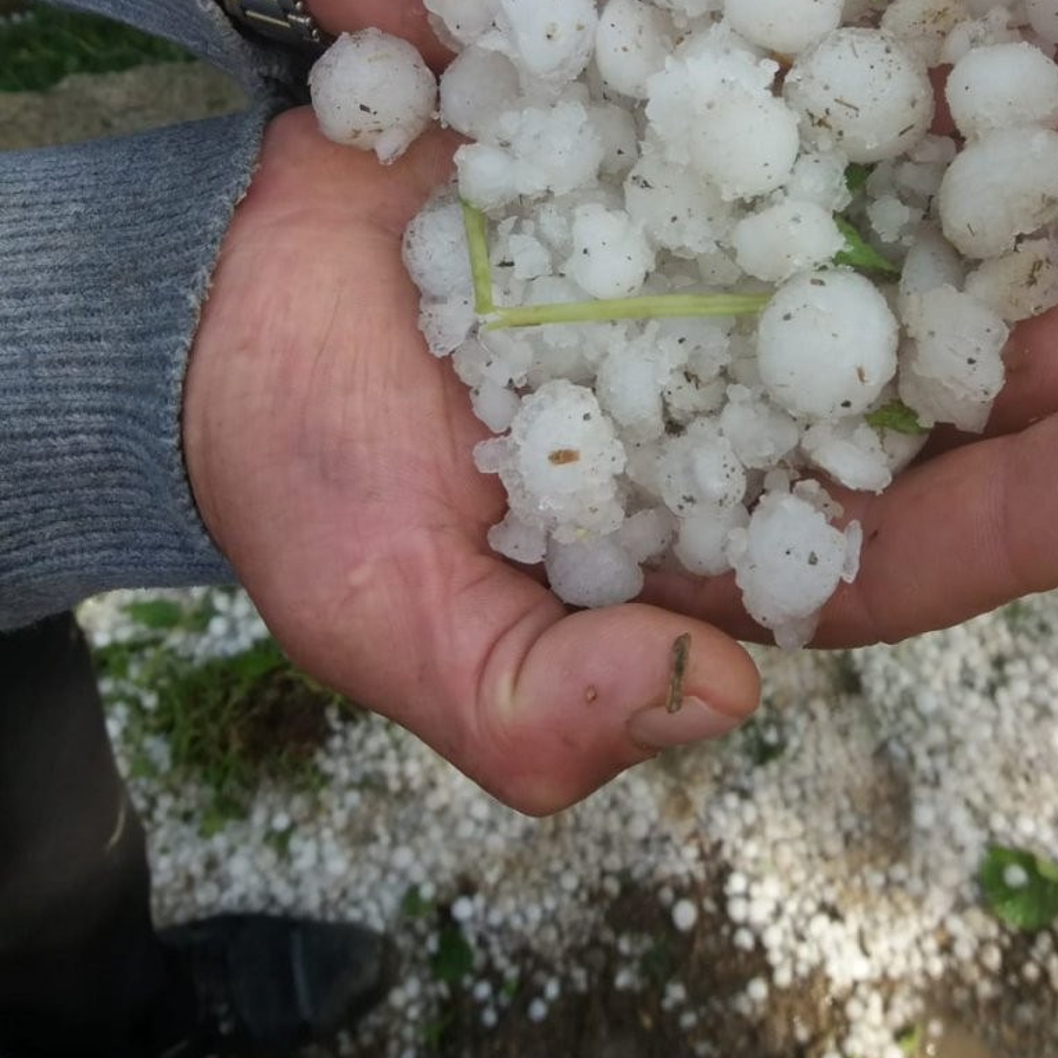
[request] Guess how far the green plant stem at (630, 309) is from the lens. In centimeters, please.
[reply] 35.0 cm
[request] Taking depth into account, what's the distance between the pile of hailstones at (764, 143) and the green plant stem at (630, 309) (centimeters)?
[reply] 3.4 cm
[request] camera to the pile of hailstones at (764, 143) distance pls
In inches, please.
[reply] 13.5 in
